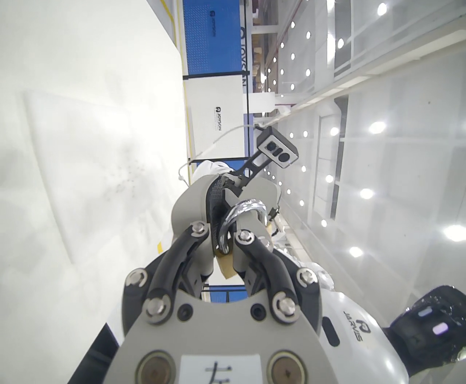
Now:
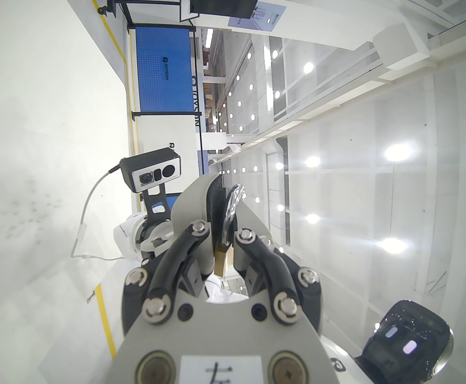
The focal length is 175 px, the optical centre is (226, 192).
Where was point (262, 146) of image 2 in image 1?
[316, 107]
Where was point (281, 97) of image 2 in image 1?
[345, 46]
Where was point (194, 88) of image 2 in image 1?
[242, 41]
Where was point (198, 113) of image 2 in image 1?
[246, 72]
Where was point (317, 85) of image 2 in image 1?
[391, 32]
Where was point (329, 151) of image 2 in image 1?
[400, 115]
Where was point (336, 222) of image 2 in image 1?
[394, 199]
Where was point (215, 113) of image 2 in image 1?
[264, 70]
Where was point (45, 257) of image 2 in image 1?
[137, 207]
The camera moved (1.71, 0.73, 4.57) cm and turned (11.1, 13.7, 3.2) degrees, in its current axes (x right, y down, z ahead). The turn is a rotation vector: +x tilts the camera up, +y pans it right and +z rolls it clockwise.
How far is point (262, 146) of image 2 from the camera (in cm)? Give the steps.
Match in image 1: (316, 107)
Lens distortion: small
Without the rotation = (316, 107) rotated by (-11.1, -13.7, -3.2) degrees = (261, 148)
Parallax in y = 148 - 146 = 2 px, too small to triangulate
Estimated depth ≈ 923.9 cm
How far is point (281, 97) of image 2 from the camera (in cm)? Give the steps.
Match in image 1: (345, 46)
Lens distortion: too large to triangulate
Estimated depth ≈ 730.9 cm
